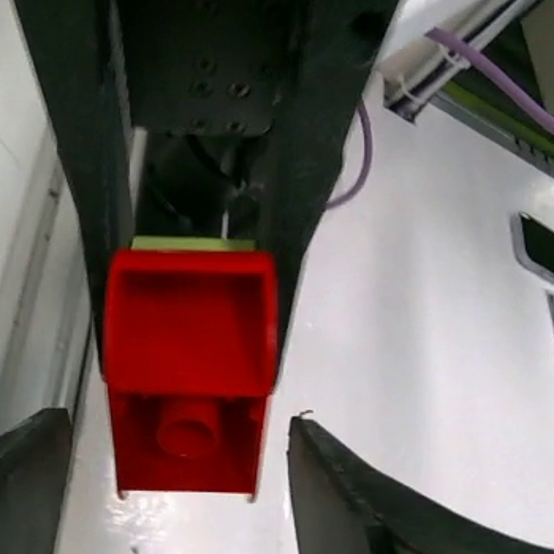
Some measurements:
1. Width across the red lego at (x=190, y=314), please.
Best guess: 1.3 inches.
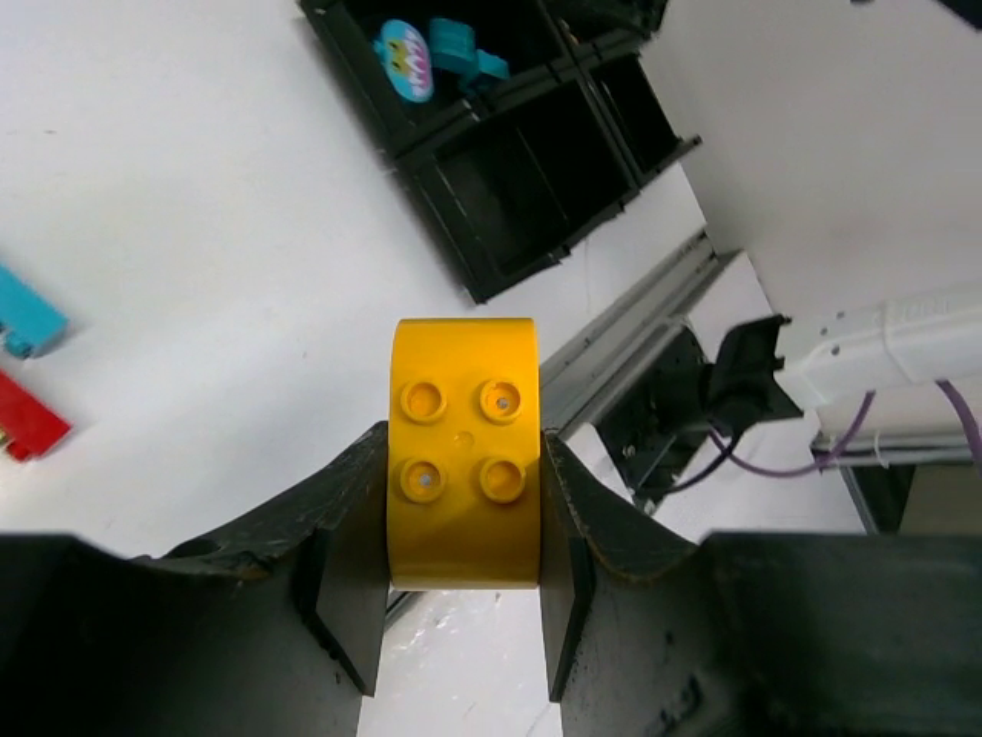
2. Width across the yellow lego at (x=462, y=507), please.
Best guess: 1.2 inches.
